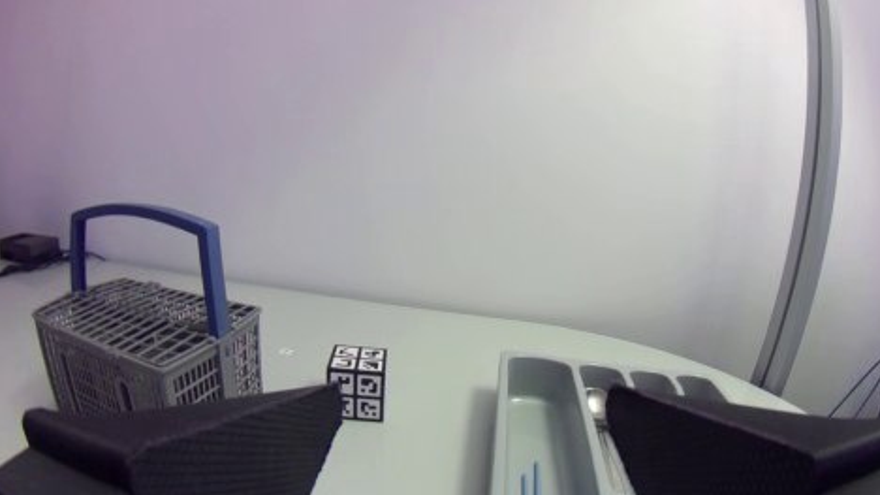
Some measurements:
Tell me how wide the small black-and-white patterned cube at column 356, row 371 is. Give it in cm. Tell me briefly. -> Roughly 5.8 cm.
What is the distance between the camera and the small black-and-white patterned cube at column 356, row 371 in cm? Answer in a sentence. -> I'd estimate 40.8 cm.
